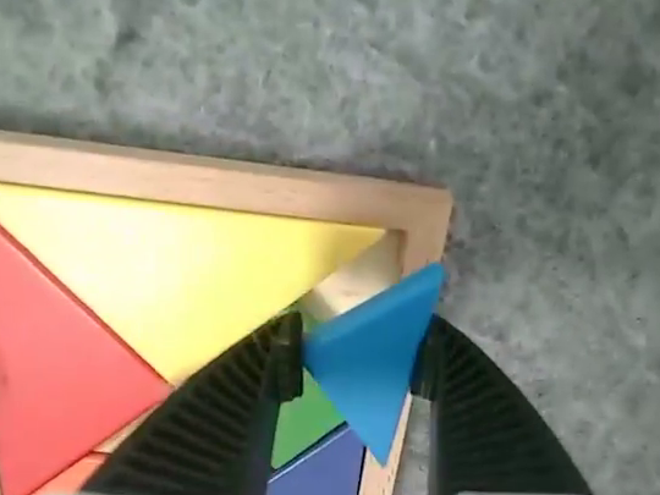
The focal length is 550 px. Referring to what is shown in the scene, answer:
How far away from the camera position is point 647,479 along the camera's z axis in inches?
6.22

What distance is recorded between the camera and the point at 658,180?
12.8cm

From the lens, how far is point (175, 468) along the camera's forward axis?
84mm

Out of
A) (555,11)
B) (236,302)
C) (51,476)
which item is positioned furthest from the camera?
(51,476)

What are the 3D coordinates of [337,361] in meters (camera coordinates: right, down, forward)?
(0.002, 0.024, 0.118)

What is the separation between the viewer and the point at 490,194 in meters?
0.132

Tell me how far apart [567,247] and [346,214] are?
56 millimetres

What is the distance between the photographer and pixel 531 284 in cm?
13.9

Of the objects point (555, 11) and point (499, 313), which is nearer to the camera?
point (555, 11)

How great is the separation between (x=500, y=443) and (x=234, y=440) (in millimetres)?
43

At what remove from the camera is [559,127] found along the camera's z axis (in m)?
0.125

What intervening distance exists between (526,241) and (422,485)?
8.2 cm

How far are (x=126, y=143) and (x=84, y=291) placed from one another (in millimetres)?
37

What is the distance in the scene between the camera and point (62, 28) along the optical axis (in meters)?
0.126

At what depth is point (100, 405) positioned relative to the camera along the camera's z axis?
149 millimetres

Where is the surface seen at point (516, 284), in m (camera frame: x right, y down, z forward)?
(0.048, 0.009, 0.139)

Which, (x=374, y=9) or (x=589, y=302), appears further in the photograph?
(x=589, y=302)
